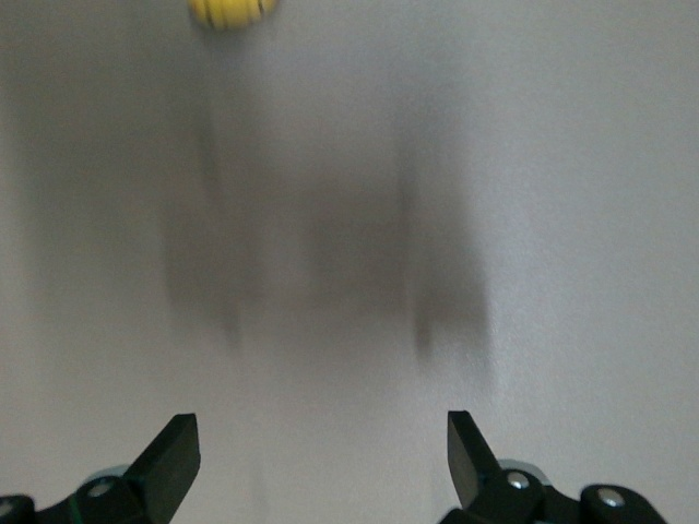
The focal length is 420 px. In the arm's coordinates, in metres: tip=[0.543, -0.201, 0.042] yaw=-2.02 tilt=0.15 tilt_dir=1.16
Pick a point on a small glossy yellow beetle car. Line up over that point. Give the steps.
Small glossy yellow beetle car: pixel (222, 16)
Going straight down, the gripper lands at: (341, 378)
Gap right in the picture ≈ -0.051 m
Gap up in the picture ≈ 0.165 m
Picture right, in the arm's axes = (cos(yaw), sin(yaw)) = (cos(-2.02), sin(-2.02)) = (-0.434, -0.901)
Picture up, in the arm's axes = (-sin(yaw), cos(yaw)) = (0.901, -0.434)
Move = gap right · picture right + gap up · picture up = -0.051 · (-0.434, -0.901) + 0.165 · (0.901, -0.434) = (0.171, -0.026) m
Target = tip + move = (0.543, -0.201) + (0.171, -0.026) = (0.714, -0.227) m
Length of the move = √(0.171² + (-0.026)²) = 0.173 m
Already lined up (within 0.02 m)? 0.173 ≥ 0.02, so no
